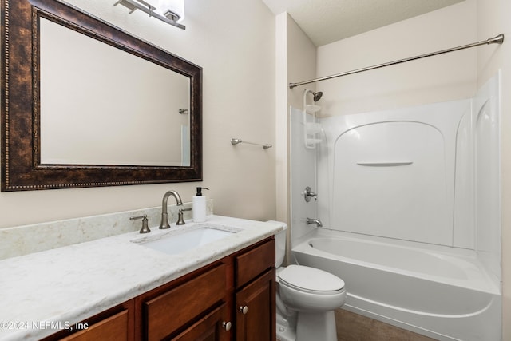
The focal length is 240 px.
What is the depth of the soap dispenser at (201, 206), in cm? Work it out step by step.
Edges: (201, 186), (198, 222)
Actual span ≈ 19.5 cm
Apparent span = √((201 - 198)² + (222 - 186)²) = 36 px
Distance from the camera = focal length · actual span / apparent span = 240 · 19.5 / 36 = 130.0 cm
